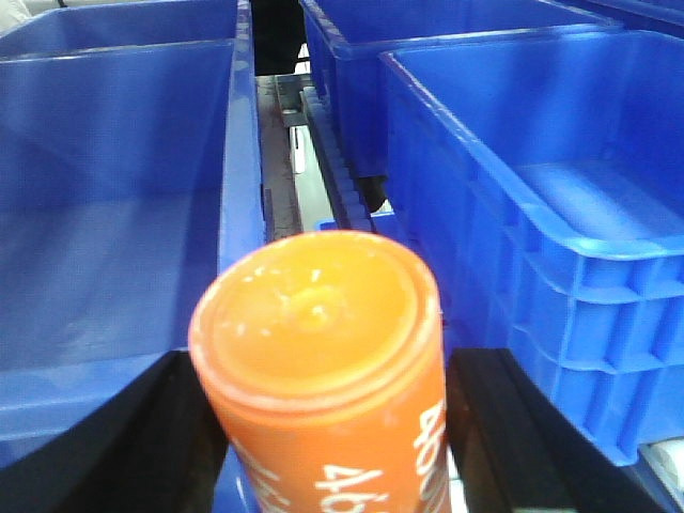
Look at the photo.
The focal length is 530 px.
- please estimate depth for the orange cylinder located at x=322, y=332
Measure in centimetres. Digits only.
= 8.9
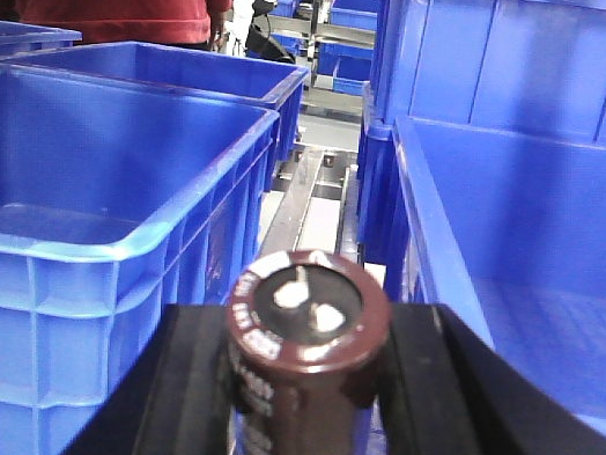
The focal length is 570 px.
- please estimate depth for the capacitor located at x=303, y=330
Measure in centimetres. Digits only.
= 9.5
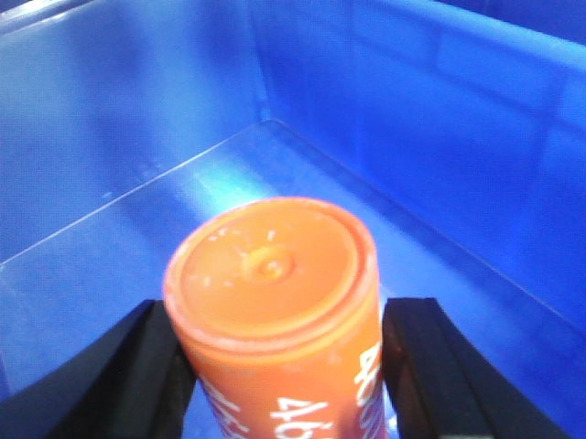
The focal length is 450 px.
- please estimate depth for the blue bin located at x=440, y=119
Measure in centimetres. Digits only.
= 27.3
